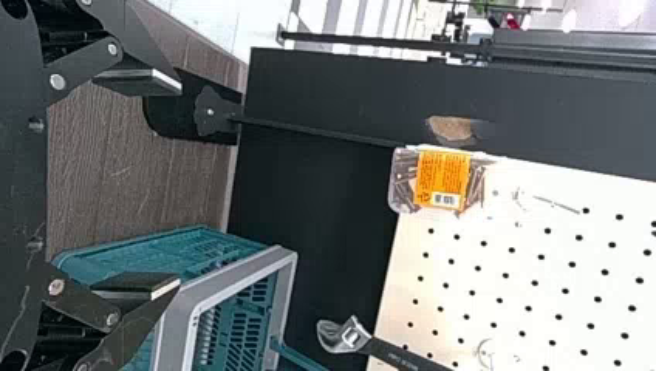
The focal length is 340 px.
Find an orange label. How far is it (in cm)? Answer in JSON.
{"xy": [443, 172], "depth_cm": 29.7}
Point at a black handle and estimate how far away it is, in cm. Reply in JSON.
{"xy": [381, 351], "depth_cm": 32.0}
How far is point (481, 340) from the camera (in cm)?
37.6
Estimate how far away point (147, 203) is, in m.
0.384
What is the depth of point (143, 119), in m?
0.358
